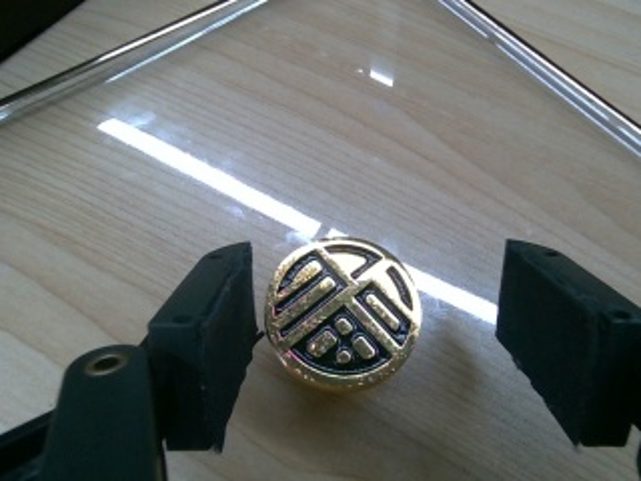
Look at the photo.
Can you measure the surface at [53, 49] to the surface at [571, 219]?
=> 7.5 in
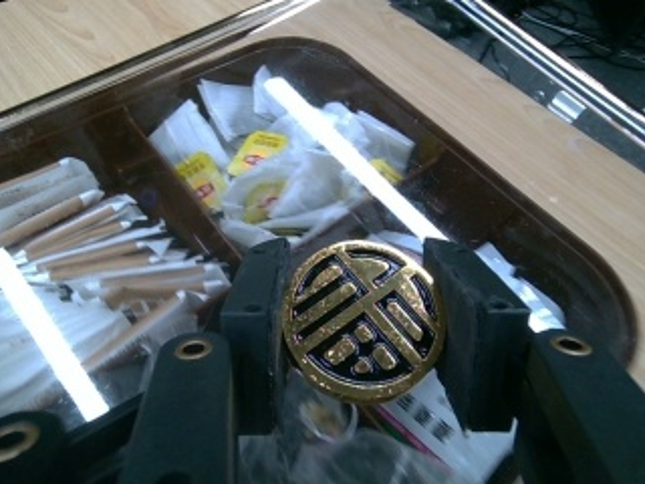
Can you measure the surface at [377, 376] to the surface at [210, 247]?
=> 5.3 in
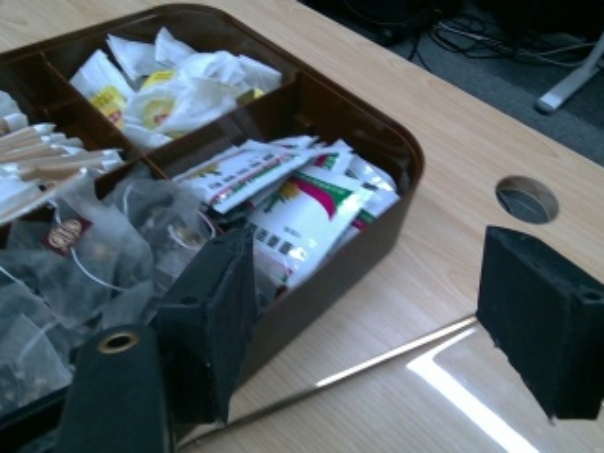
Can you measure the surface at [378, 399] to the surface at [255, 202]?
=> 4.9 in
